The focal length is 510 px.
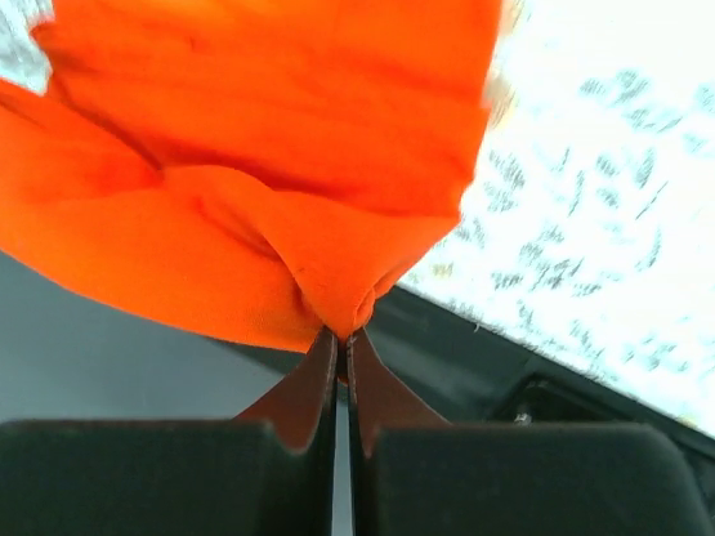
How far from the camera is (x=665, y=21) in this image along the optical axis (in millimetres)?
205

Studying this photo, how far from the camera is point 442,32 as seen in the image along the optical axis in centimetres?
22.0

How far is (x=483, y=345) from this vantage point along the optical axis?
31.7 cm

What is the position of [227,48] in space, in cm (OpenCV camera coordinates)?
(-6.4, -10.7, 24.5)

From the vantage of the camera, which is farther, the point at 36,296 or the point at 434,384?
the point at 36,296

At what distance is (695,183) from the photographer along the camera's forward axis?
0.235 m

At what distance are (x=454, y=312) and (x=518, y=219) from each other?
2.84 inches

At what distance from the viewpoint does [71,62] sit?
0.867 ft

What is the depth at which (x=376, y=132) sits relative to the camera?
240 mm

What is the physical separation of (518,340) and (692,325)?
91 millimetres

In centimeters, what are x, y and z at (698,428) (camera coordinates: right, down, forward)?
(20.7, 9.7, 30.7)

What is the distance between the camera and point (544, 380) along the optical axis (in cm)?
32.0

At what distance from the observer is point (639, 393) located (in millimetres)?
305

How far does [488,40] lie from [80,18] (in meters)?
0.207

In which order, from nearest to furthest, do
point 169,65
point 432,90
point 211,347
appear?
point 432,90, point 169,65, point 211,347

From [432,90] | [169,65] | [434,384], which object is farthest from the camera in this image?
[434,384]

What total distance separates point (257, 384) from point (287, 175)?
0.673ft

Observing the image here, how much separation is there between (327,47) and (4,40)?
203mm

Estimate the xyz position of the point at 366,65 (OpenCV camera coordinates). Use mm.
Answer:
(4, -93, 233)

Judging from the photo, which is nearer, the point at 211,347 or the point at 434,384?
the point at 434,384

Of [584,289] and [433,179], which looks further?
[584,289]

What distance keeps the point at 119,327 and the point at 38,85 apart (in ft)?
0.622

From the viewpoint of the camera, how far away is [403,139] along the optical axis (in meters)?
0.239
